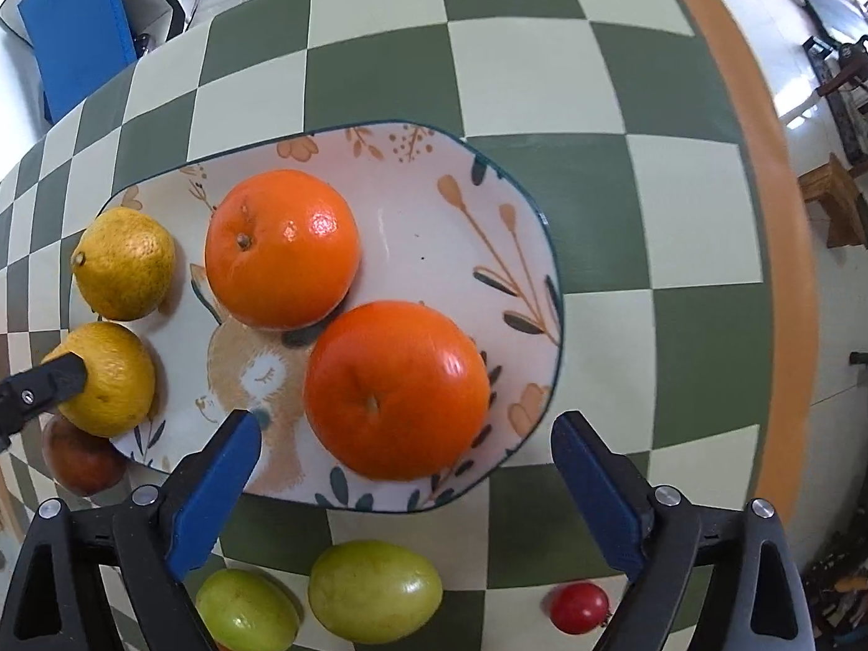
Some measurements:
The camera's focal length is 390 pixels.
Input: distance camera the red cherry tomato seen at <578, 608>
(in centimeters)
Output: roughly 12.8 cm
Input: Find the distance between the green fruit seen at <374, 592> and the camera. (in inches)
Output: roughly 4.9 in
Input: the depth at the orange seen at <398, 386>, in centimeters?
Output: roughly 10.8 cm
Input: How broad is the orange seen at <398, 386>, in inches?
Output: roughly 2.3 in
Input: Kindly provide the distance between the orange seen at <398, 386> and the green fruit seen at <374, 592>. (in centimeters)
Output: roughly 9.4 cm
